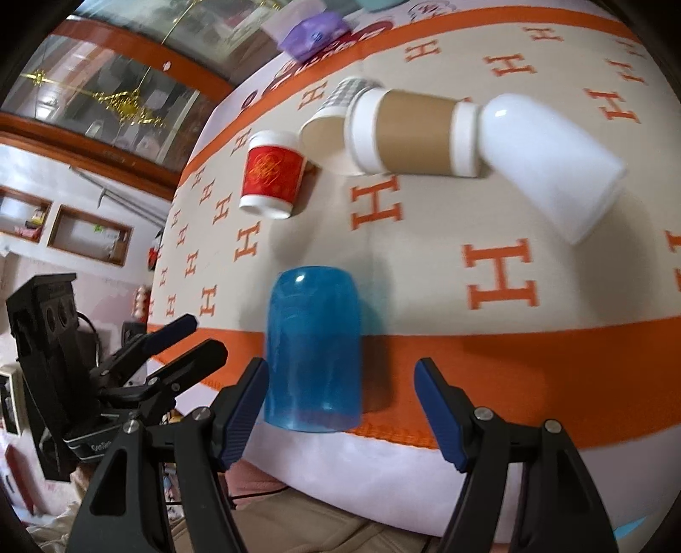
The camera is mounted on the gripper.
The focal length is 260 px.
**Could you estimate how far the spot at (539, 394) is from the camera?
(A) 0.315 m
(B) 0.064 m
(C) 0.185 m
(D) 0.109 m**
D

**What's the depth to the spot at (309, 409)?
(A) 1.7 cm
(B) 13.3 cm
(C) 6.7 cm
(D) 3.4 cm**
B

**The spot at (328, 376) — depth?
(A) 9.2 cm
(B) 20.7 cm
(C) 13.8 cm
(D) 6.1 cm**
C

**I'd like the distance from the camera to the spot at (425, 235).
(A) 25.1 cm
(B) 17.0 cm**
B

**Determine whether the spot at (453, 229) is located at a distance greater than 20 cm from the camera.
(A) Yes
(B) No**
B

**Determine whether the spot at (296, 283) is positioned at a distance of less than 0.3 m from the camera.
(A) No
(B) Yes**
B

